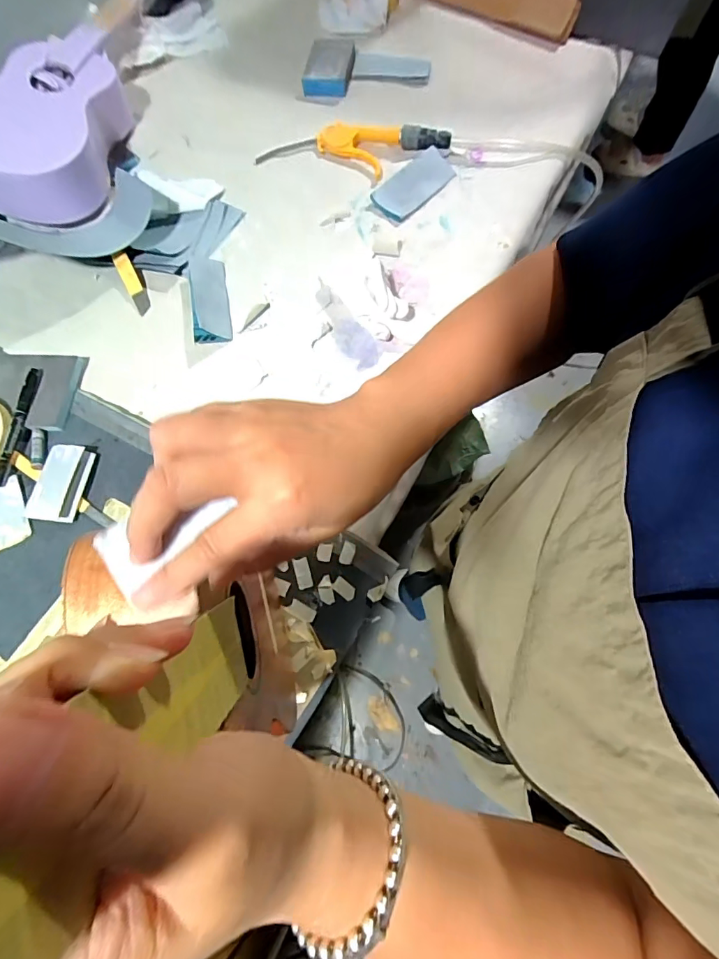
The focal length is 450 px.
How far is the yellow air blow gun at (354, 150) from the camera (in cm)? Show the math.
Edges: (256, 163), (451, 134)
Real span ≈ 29.0 cm
Apparent span = √((451 − 256)² + (163 − 134)²) = 197 px
Distance = focal length × real span ÷ apparent span = 450 × 29.0 ÷ 197 = 66.2 cm
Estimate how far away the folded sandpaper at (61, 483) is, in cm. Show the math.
Edges: (74, 445), (47, 521)
Real span ≈ 9.0 cm
Apparent span = √((74 − 47)² + (521 − 445)²) = 81 px
Distance = focal length × real span ÷ apparent span = 450 × 9.0 ÷ 81 = 50.0 cm
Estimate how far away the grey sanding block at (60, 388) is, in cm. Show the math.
Edges: (57, 356), (57, 431)
Real span ≈ 9.1 cm
Apparent span = 431 − 356 = 75 px
Distance = focal length × real span ÷ apparent span = 450 × 9.1 ÷ 75 = 54.6 cm
